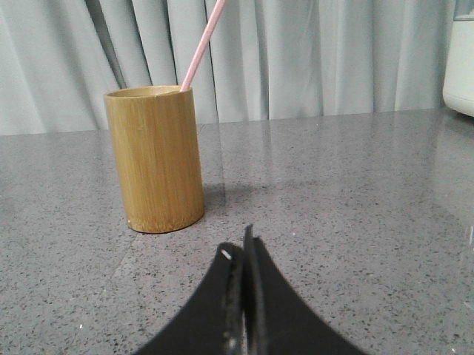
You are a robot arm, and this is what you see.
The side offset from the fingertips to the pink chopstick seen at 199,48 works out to 37 mm to the left.
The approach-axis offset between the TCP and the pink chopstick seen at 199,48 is 253 mm.
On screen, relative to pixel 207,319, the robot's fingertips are higher.
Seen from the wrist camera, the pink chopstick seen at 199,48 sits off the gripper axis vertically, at 57 mm up.
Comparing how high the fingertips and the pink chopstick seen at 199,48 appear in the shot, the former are lower.
